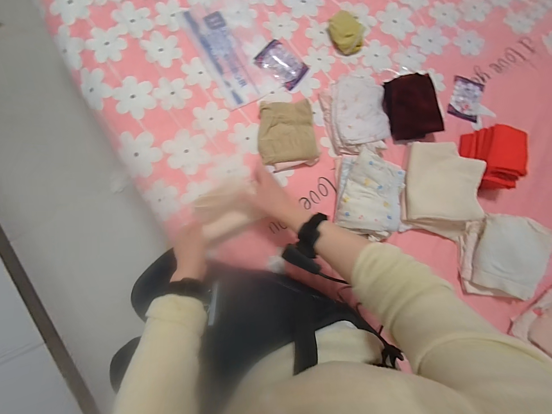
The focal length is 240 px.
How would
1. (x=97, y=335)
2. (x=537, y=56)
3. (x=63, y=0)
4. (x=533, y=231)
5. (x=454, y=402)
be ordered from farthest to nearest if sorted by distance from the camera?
(x=97, y=335) > (x=537, y=56) > (x=63, y=0) > (x=533, y=231) > (x=454, y=402)

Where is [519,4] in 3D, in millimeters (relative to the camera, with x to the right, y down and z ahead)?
(646, -538, 624)

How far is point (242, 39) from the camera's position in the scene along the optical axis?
547mm

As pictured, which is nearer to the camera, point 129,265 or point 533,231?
point 533,231

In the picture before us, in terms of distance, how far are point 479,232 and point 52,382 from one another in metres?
1.29

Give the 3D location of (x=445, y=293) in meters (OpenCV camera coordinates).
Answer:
(0.185, 0.095, 0.258)

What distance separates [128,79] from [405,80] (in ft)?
2.05

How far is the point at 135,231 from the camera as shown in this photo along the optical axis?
3.423 ft

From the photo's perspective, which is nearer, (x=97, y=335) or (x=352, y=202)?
(x=352, y=202)

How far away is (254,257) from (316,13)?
60.8cm

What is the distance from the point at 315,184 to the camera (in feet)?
1.74

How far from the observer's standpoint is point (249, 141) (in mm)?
525

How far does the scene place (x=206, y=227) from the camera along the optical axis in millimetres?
448

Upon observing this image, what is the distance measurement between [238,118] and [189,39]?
8.41 inches

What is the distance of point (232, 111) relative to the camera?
20.91 inches

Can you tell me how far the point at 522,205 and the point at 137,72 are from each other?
100.1cm

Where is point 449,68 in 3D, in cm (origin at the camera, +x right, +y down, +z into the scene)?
(43.6, -34.9, 59.1)

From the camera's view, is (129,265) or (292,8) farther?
(129,265)

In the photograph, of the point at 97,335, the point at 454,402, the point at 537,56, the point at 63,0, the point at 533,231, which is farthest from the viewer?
the point at 97,335

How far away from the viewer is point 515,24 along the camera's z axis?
24.13 inches

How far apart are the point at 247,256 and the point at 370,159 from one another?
0.32 metres

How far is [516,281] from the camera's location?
0.47 metres

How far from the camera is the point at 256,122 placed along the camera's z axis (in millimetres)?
534
